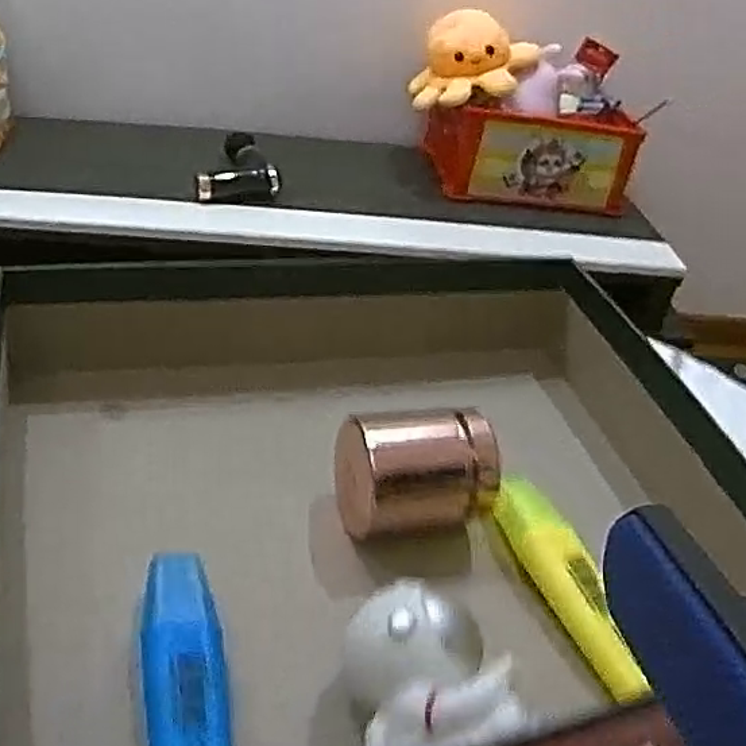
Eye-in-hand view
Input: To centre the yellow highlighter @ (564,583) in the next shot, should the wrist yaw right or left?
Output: Right.
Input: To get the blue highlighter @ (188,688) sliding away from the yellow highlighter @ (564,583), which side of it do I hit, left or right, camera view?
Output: Right.
